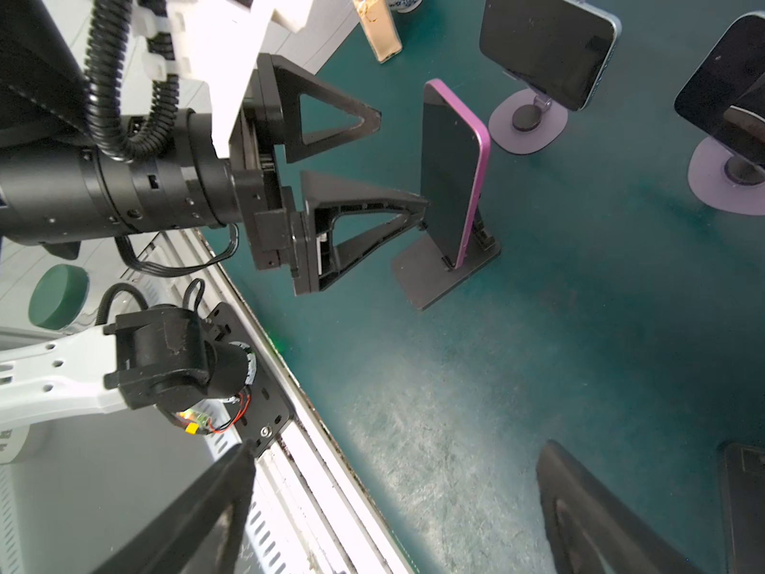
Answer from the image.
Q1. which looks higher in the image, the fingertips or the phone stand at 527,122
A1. the phone stand at 527,122

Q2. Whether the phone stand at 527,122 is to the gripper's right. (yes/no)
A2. yes

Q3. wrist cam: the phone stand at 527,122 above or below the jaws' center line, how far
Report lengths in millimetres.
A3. 67 millimetres up

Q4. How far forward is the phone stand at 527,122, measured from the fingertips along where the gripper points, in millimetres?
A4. 353 millimetres

